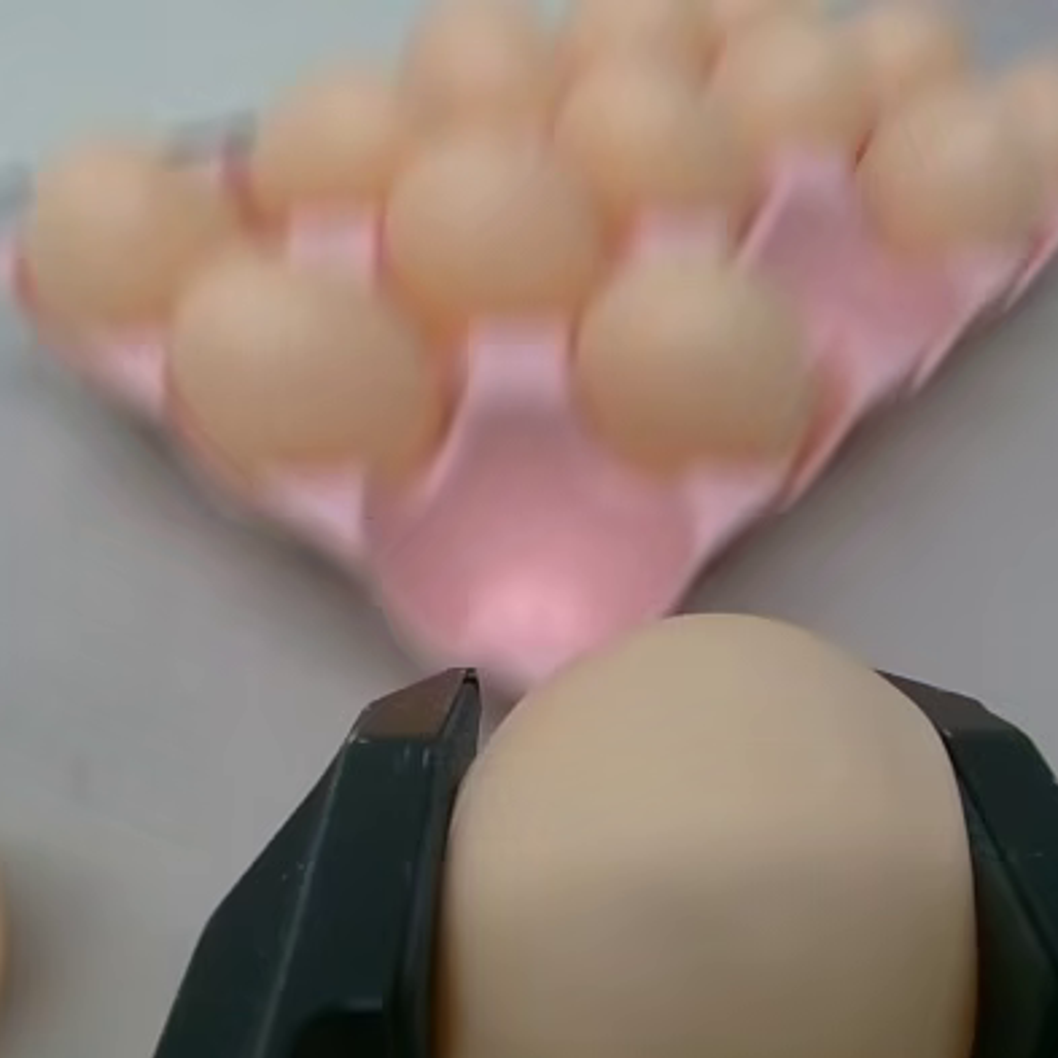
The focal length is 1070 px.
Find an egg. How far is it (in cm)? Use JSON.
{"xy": [706, 970], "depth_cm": 6.3}
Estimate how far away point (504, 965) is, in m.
0.07
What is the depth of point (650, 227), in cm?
19.6
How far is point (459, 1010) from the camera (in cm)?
6.5
